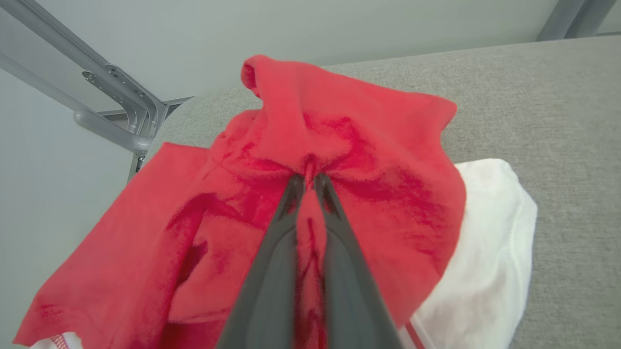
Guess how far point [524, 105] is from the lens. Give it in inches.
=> 6.6 in.
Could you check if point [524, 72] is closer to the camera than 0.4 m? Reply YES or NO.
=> YES.
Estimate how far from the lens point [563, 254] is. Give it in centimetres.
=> 13.3 cm.
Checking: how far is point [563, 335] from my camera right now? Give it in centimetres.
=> 12.2 cm.
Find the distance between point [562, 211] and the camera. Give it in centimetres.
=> 14.0 cm.
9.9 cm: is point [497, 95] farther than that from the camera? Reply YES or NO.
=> YES.
